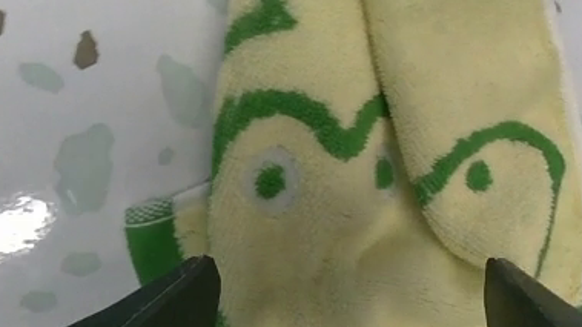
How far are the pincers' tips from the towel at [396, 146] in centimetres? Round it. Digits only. 5
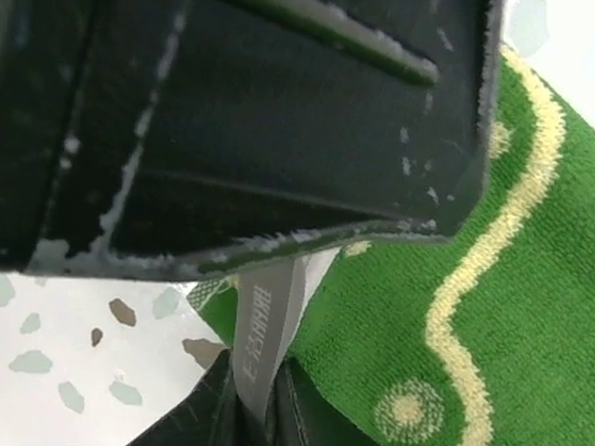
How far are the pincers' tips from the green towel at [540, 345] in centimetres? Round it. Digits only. 8
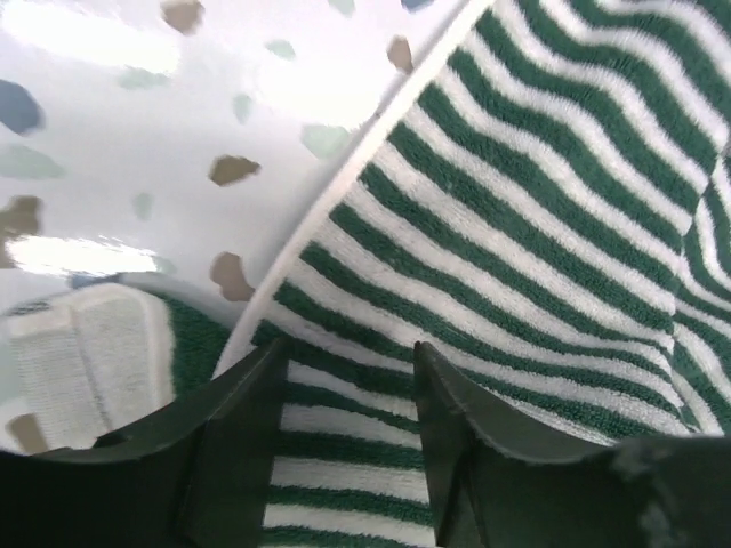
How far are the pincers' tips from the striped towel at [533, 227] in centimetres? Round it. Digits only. 9
